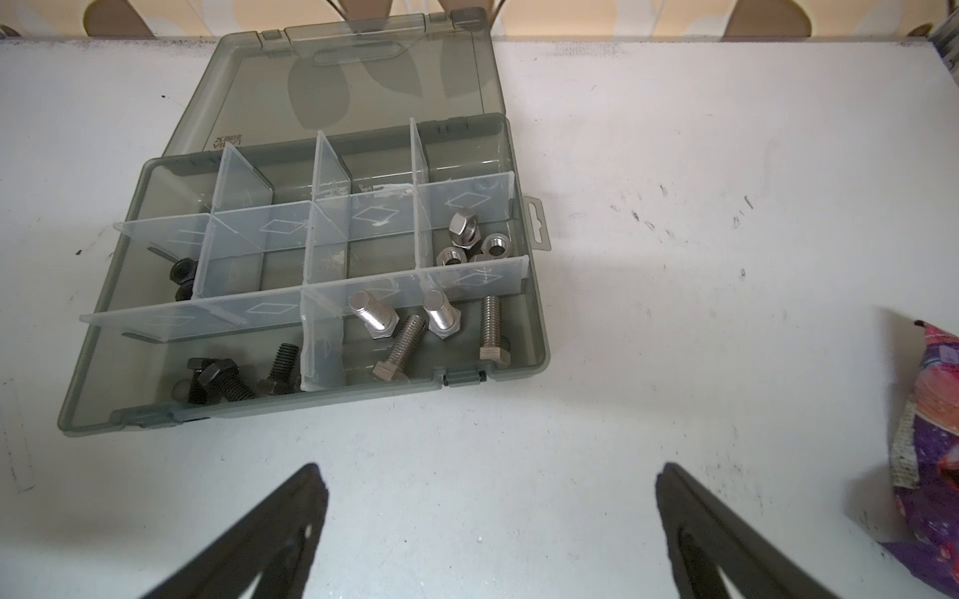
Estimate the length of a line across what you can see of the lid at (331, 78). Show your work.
Physical span ≈ 33.1 cm
Opposite edges: (193, 95), (493, 59)
Span in pixels = √((493 − 193)² + (95 − 59)²) = 302 px
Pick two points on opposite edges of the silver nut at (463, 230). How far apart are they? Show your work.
Physical span ≈ 3.1 cm
Opposite edges: (460, 209), (467, 249)
Span in pixels = √((467 − 460)² + (249 − 209)²) = 41 px
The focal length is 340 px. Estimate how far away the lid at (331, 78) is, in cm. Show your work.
Depth = focal length × physical span ÷ span in pixels = 340 × 33.1 ÷ 302 = 37.3 cm
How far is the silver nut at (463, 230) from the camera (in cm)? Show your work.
Depth = focal length × physical span ÷ span in pixels = 340 × 3.1 ÷ 41 = 25.7 cm
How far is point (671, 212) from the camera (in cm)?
29.1
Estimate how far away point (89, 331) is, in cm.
22.1
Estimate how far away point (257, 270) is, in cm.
28.0
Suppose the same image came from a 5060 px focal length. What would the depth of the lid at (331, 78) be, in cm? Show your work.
Depth = focal length × physical span ÷ span in pixels = 5060 × 33.1 ÷ 302 = 554.6 cm
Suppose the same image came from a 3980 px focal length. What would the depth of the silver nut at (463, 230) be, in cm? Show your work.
Depth = focal length × physical span ÷ span in pixels = 3980 × 3.1 ÷ 41 = 300.9 cm
